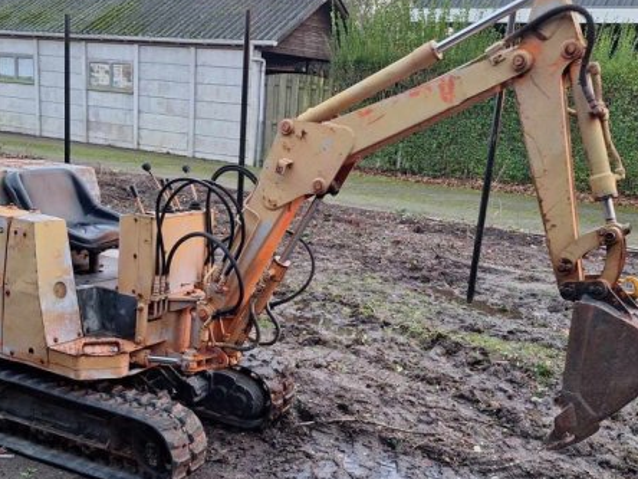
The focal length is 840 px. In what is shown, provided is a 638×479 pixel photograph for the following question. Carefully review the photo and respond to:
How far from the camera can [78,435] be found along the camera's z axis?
4.47 metres

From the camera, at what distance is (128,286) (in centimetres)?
450

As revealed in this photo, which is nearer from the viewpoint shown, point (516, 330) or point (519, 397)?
point (519, 397)

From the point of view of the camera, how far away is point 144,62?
62.9 ft

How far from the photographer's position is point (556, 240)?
3.99m

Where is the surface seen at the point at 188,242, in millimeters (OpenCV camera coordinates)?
(-729, 18, 4718)

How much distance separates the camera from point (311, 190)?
4357 millimetres

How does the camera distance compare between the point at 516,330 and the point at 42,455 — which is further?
the point at 516,330

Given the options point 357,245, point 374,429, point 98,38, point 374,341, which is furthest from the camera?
point 98,38

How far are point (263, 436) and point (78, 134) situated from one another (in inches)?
662

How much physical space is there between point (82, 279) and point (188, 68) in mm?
14387

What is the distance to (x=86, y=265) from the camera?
492 cm

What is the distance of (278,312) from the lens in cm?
750

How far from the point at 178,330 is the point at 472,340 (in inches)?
124

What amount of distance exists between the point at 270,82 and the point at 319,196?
45.7 ft

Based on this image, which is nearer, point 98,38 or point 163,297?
point 163,297

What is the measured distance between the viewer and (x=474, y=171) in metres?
16.6

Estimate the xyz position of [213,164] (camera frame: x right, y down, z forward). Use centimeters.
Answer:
(-226, -158, 1808)

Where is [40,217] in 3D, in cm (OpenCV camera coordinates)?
(-146, -11, 442)

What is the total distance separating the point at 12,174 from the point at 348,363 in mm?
2825

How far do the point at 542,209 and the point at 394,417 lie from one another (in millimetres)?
1936

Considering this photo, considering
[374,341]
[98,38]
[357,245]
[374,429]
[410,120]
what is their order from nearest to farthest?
1. [410,120]
2. [374,429]
3. [374,341]
4. [357,245]
5. [98,38]

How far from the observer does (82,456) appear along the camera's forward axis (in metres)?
4.47
